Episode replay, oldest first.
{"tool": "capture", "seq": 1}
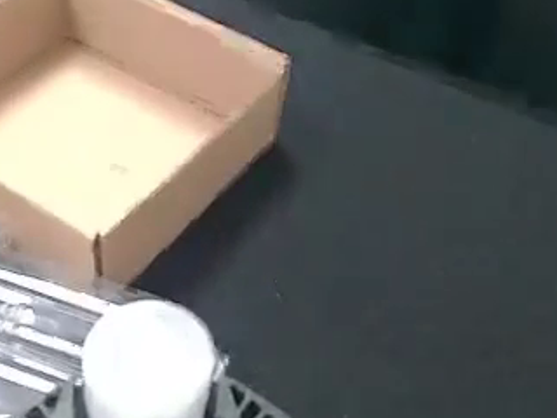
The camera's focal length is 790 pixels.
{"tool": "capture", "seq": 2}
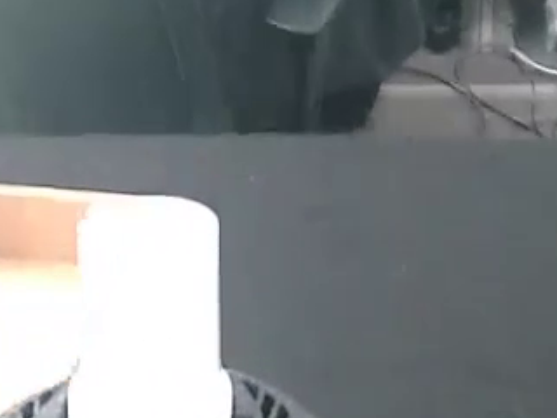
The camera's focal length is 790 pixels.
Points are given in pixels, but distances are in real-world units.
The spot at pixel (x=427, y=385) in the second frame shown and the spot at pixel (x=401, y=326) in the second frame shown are 3 cm apart.
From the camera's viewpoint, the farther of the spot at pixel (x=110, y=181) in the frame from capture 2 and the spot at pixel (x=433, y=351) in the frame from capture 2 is the spot at pixel (x=110, y=181) in the frame from capture 2.
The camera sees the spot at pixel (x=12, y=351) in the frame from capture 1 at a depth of 31 cm.
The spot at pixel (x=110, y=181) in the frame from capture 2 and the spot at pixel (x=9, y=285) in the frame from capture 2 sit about 9 cm from each other.
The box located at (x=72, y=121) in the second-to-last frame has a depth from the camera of 41 cm.
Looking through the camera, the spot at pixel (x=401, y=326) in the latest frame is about 37 cm away.
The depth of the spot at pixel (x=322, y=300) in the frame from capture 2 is 38 cm.
